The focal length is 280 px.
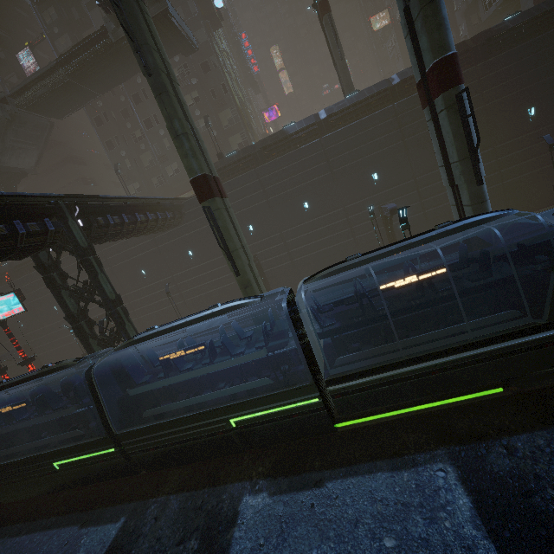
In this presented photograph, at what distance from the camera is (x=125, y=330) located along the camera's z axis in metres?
15.0

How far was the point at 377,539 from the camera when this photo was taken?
23.0ft

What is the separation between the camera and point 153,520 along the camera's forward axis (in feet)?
33.1

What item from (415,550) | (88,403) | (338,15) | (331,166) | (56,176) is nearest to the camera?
(415,550)

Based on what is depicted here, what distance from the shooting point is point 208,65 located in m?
33.0

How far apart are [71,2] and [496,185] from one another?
166 feet

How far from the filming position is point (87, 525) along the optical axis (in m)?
11.1

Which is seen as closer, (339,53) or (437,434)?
(437,434)

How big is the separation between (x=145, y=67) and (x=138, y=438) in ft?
47.7

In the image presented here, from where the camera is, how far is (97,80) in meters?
27.4

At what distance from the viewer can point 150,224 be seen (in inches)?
822

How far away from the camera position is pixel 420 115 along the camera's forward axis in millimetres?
21531

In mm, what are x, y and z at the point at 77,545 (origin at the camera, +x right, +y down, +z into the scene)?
(-7468, 10059, 10367)

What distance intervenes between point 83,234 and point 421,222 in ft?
79.7

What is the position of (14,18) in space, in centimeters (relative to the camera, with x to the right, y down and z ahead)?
(-3723, -3661, 3925)

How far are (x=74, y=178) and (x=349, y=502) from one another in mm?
48620

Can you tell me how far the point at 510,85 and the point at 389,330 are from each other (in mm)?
22697

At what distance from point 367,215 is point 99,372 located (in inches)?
856

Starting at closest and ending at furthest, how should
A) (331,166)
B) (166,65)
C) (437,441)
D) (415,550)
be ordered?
1. (415,550)
2. (437,441)
3. (166,65)
4. (331,166)

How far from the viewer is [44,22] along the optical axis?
32719 millimetres

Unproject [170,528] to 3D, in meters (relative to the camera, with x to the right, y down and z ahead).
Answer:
(-3.65, 8.65, 9.53)

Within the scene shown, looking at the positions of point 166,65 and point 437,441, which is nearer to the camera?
point 437,441

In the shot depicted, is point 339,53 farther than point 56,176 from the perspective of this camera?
No
